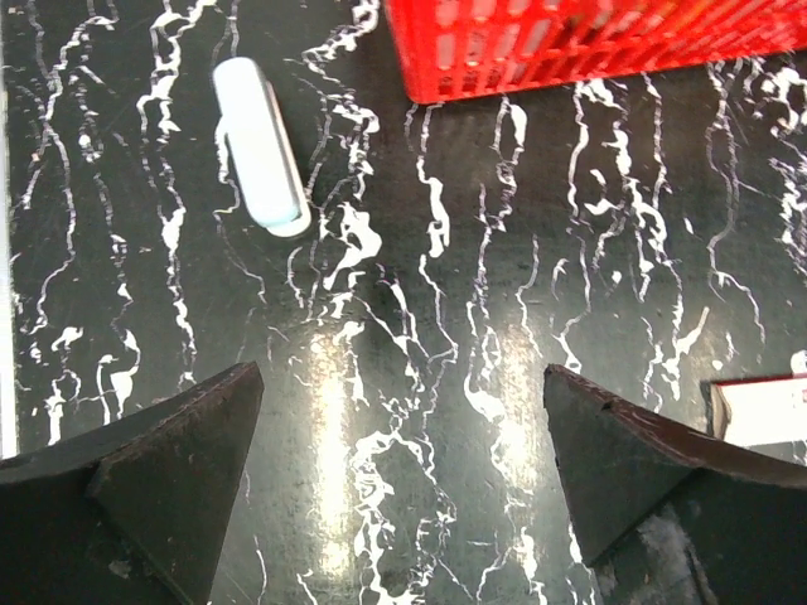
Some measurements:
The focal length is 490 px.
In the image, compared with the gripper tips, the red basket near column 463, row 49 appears higher.
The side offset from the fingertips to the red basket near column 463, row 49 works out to 0.029 meters right.
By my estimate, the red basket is 0.237 meters from the camera.
